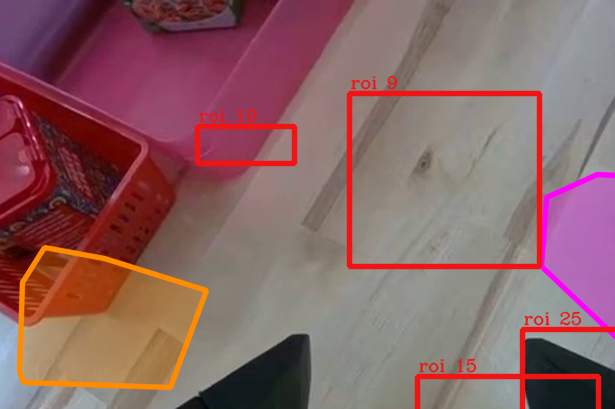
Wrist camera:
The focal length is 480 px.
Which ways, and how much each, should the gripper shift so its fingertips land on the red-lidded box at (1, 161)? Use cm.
Head 19.2 cm to the left, 2.7 cm up and 14.0 cm forward.
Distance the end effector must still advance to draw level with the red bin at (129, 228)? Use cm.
17.0 cm or so.
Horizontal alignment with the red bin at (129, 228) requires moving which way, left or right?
Looks like left.
